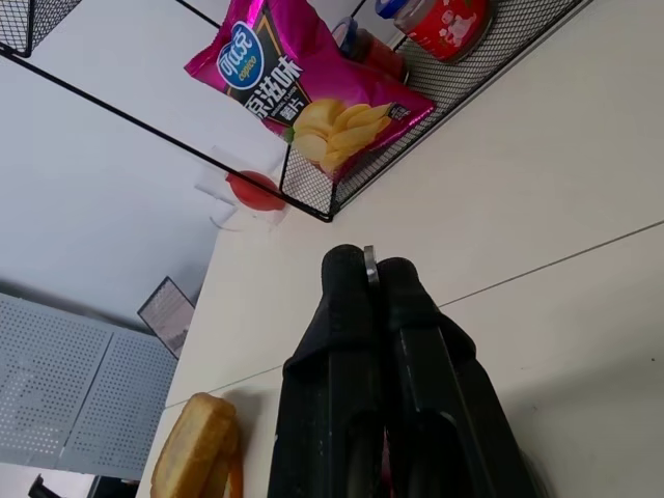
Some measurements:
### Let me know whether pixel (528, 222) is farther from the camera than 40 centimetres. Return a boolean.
false

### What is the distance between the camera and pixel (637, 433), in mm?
146

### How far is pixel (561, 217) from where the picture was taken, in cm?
21.1

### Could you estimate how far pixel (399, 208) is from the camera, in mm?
349

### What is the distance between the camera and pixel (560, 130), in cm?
23.6

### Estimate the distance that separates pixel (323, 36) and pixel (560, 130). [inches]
8.3

